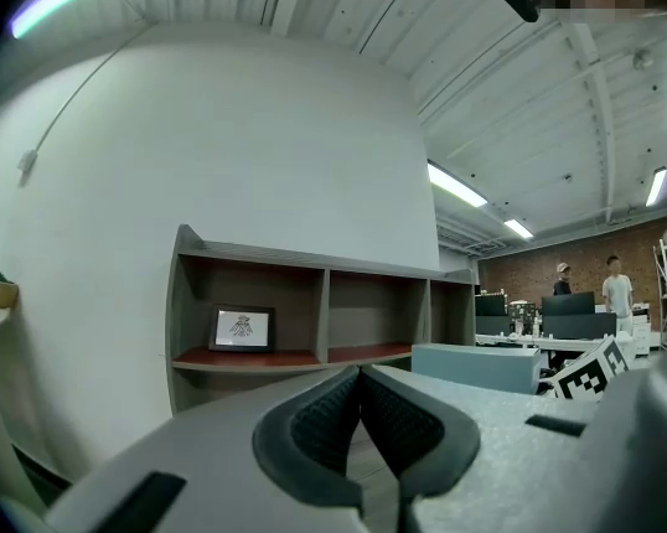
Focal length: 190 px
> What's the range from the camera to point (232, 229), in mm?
I'd estimate 474mm.
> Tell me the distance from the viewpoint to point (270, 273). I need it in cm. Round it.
About 48cm.
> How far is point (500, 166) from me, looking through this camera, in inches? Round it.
It's 66in away.
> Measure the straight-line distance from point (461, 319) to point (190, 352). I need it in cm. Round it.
approx 84cm
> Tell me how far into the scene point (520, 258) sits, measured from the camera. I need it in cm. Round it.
Estimated at 352cm.
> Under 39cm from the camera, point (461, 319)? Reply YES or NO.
NO
